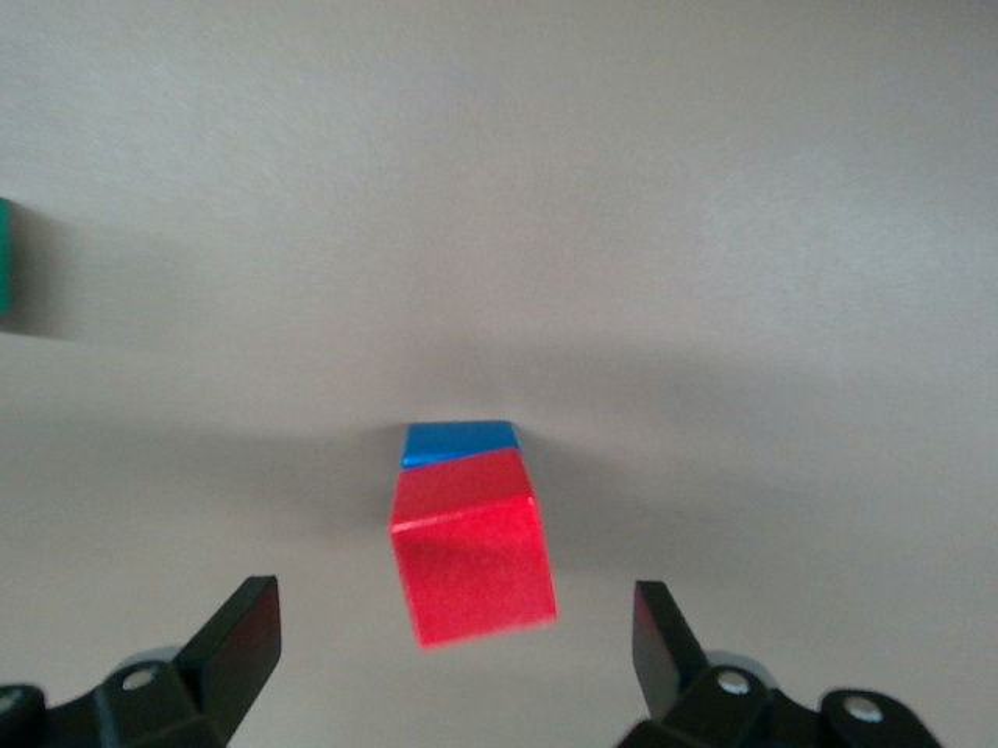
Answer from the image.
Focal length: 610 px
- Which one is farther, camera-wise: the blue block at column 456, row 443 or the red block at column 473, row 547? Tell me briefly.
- The blue block.
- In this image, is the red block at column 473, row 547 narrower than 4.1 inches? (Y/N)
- Y
